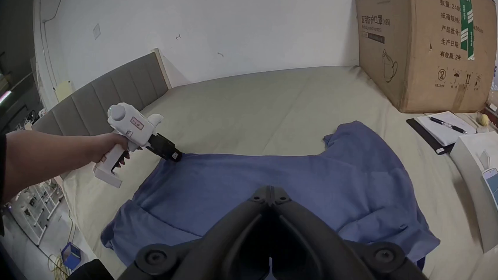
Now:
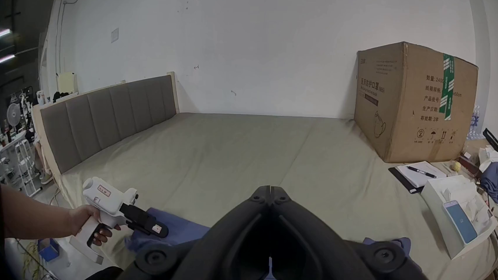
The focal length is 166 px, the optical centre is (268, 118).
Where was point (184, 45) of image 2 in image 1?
[162, 19]
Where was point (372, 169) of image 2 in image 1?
[385, 121]
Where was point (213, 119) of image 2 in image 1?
[202, 87]
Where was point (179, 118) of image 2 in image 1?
[169, 93]
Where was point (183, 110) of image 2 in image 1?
[174, 84]
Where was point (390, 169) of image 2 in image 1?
[408, 121]
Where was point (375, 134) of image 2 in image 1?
[385, 78]
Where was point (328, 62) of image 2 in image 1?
[320, 3]
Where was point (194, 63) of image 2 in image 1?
[175, 33]
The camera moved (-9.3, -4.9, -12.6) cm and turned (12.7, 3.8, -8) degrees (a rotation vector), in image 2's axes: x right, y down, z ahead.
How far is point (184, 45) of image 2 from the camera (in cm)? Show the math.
Same point in image 1: (162, 19)
Lens distortion: too large to triangulate
Depth by eye ≈ 124.6 cm
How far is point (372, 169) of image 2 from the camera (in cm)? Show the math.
Same point in image 1: (385, 121)
Lens distortion: too large to triangulate
Depth by eye ≈ 54.5 cm
